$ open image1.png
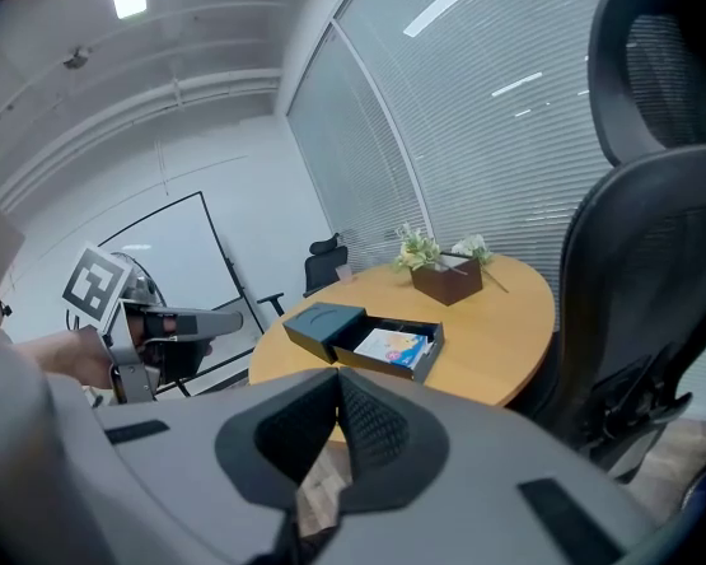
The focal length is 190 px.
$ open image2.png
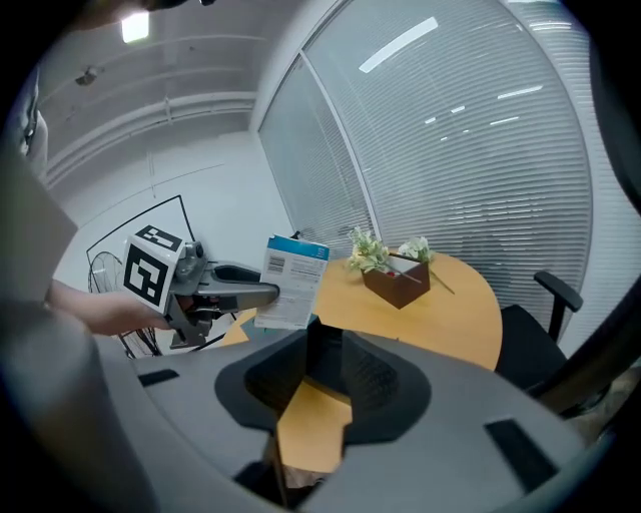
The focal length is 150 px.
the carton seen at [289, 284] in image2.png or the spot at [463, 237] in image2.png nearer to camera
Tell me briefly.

Closer: the carton seen at [289, 284] in image2.png

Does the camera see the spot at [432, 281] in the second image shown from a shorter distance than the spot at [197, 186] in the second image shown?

yes

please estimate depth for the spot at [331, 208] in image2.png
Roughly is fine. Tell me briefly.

Approximately 1142 mm.

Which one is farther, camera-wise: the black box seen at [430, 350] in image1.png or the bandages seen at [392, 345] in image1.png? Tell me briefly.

The bandages are the farther one.

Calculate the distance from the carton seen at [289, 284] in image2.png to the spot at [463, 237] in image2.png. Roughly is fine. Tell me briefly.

Close to 765 mm.

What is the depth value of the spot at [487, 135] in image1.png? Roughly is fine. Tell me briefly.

Somewhere near 542 mm.

